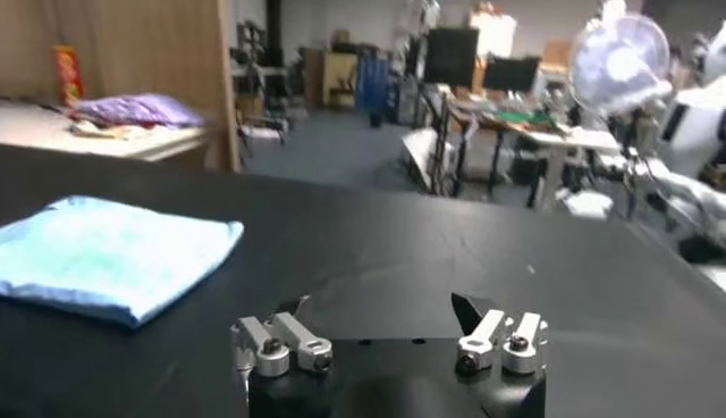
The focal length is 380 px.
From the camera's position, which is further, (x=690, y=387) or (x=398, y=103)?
(x=398, y=103)

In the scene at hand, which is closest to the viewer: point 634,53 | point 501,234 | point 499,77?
point 501,234

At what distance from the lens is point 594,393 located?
32.1 cm

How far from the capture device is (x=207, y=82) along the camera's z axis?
1.565m

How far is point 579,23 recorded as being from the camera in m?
6.284

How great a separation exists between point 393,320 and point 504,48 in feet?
22.785

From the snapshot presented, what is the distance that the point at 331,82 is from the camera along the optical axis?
284.51 inches

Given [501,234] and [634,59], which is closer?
[501,234]

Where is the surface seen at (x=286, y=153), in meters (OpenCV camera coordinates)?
(-0.871, -0.680, 4.124)

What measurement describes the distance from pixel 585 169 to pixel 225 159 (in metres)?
1.422

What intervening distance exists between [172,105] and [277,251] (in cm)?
93.2

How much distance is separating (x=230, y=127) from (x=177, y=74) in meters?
0.544

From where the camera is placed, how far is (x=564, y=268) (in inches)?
20.35

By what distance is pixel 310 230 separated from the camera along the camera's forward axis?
57.8cm

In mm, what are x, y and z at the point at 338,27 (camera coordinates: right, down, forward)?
(-508, -3542, 7033)

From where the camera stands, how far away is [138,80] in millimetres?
1530

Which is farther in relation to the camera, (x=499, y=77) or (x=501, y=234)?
(x=499, y=77)

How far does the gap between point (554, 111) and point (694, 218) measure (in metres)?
1.593

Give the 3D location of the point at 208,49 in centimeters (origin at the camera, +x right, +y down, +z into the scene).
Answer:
(-64.2, -67.7, 151.5)

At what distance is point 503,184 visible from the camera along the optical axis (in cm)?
363.3

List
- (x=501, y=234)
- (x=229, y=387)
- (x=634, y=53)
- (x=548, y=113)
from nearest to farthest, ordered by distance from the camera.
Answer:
(x=229, y=387)
(x=501, y=234)
(x=634, y=53)
(x=548, y=113)

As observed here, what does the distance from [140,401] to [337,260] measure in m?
0.268

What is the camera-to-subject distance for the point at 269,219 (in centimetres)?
59.8
